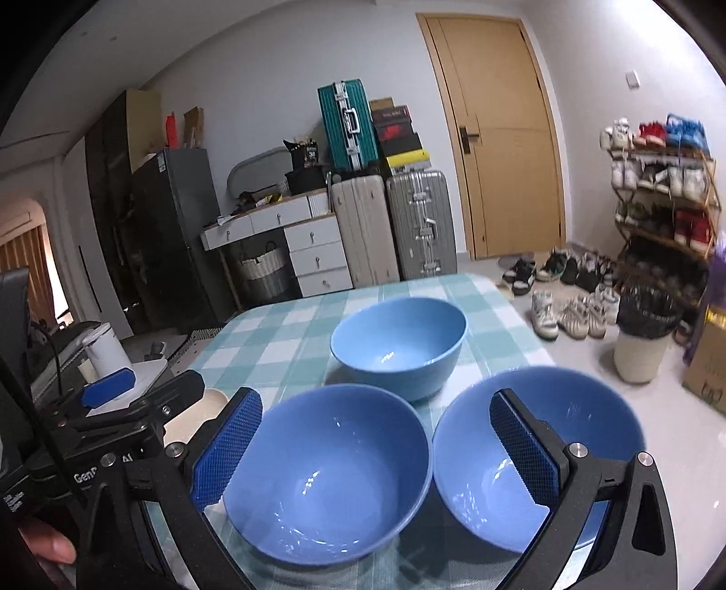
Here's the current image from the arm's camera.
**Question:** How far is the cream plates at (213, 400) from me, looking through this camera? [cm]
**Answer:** roughly 36.5 cm

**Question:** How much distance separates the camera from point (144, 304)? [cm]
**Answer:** roughly 195.4 cm

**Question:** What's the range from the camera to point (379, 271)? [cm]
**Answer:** roughly 170.3 cm

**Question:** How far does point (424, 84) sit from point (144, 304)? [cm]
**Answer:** roughly 305.5 cm

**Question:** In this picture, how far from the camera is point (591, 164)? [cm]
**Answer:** roughly 137.0 cm

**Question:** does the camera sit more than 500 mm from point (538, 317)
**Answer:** yes

